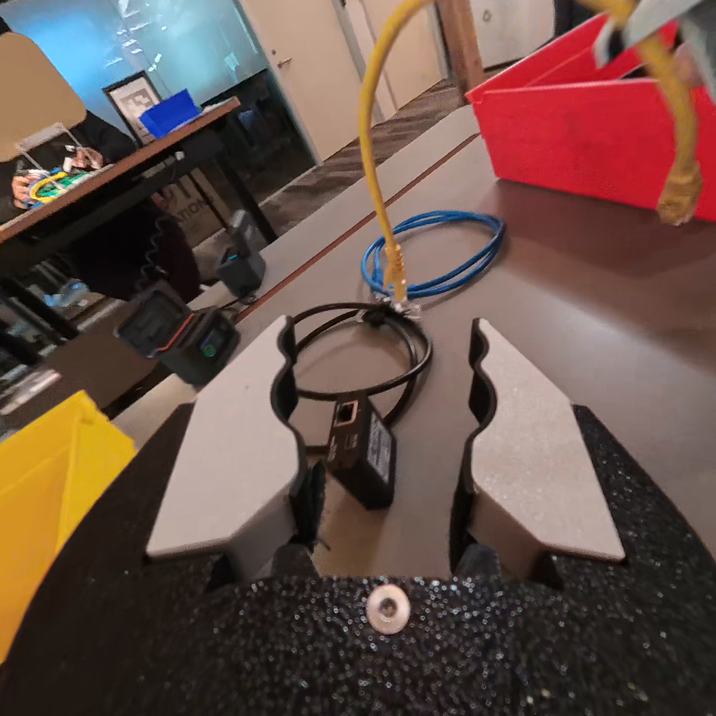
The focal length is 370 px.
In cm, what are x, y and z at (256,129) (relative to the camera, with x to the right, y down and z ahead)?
(-97.7, -225.6, 367.3)

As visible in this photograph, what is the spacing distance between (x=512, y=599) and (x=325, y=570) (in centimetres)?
18.8

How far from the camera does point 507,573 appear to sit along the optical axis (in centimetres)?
6.8

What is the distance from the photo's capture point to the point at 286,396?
104 millimetres

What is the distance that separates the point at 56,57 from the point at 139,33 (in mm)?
614

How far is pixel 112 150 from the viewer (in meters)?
1.77

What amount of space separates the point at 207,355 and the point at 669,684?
1.341 ft

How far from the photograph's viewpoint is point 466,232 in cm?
40.1

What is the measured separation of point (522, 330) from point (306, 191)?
3641mm

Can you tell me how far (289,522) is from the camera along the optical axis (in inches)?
2.86

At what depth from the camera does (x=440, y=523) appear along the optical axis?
0.656 feet

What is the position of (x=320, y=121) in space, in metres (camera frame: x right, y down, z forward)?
(-0.375, -2.517, 3.911)

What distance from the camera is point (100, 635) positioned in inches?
2.10

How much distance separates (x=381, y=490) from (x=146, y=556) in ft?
0.53

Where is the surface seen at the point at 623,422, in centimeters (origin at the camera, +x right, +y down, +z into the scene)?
(14.7, 3.6, 19.2)

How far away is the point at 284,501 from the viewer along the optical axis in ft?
0.23

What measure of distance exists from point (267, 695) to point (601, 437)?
0.08 metres

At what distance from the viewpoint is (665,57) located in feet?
0.31
